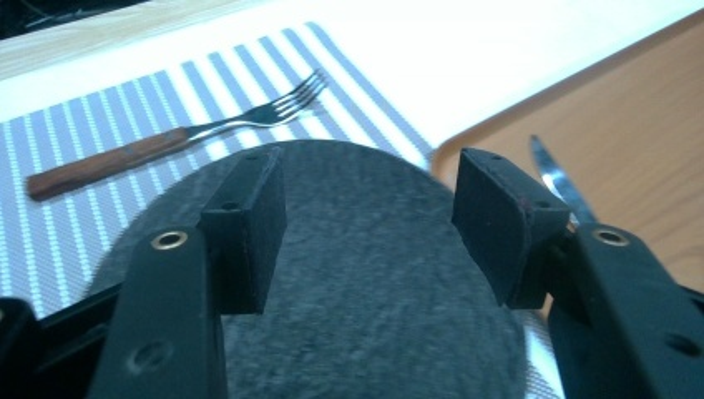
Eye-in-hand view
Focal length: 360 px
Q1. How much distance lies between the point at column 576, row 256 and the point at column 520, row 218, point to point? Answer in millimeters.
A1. Approximately 14 mm.

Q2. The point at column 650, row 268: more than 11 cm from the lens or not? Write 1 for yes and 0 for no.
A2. 0

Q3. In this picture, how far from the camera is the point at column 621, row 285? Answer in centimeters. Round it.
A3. Approximately 6 cm.

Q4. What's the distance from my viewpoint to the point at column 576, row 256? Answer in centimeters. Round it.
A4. Approximately 7 cm.

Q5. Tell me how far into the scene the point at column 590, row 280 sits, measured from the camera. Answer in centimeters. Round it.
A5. Approximately 7 cm.

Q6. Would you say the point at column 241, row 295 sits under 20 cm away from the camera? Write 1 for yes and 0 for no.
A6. 1

